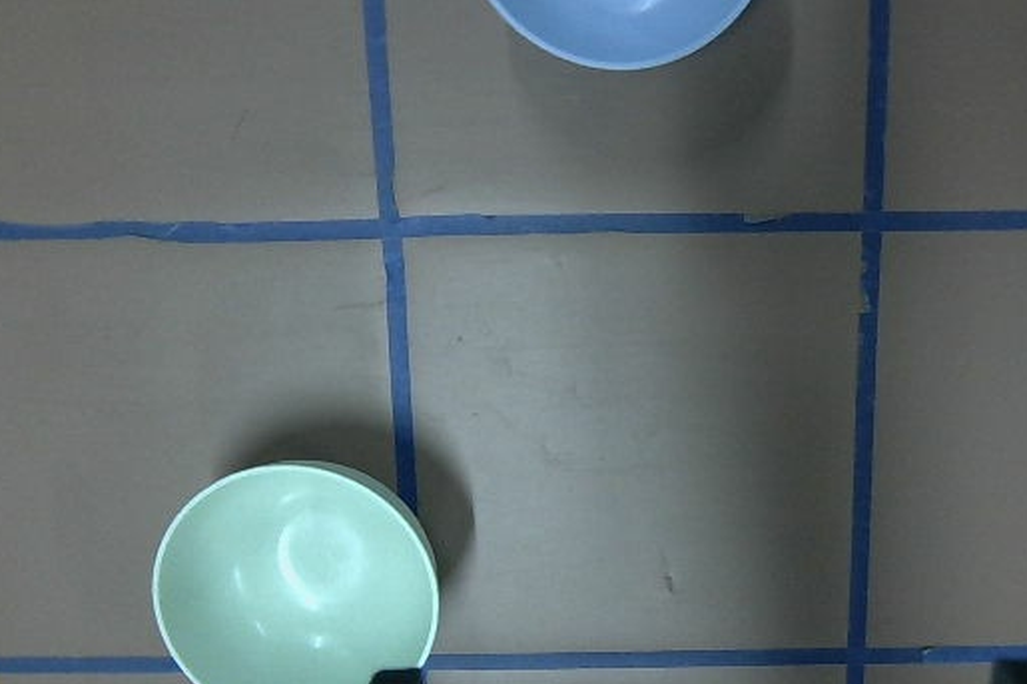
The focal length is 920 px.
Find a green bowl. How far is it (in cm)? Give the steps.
Position in the image: (294, 569)
Edge pixels: (186, 671), (405, 508)
Span in the image = √((405 - 186)² + (671 - 508)²) = 273 px
Real span ≈ 13.7 cm
Distance from the camera = focal length · real span / span in the image = 920 · 13.7 / 273 = 46.2 cm
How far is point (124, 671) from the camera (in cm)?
50.8
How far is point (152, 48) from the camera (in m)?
0.45
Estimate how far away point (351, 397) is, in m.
0.48
